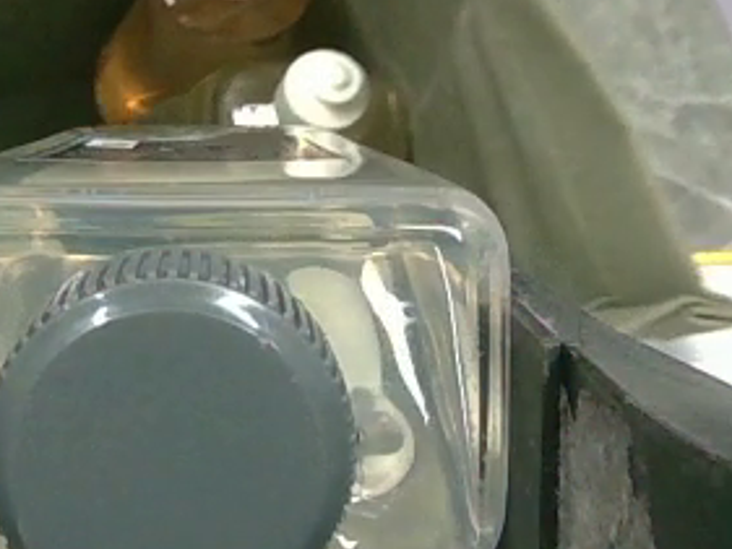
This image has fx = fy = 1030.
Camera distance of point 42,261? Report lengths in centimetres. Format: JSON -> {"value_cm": 10.9}
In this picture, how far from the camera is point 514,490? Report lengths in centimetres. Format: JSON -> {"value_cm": 12.3}
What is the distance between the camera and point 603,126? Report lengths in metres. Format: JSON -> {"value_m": 0.255}
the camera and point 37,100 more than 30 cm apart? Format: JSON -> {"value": true}
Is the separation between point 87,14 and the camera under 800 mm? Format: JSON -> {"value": true}
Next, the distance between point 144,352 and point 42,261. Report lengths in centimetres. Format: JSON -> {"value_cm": 2.2}
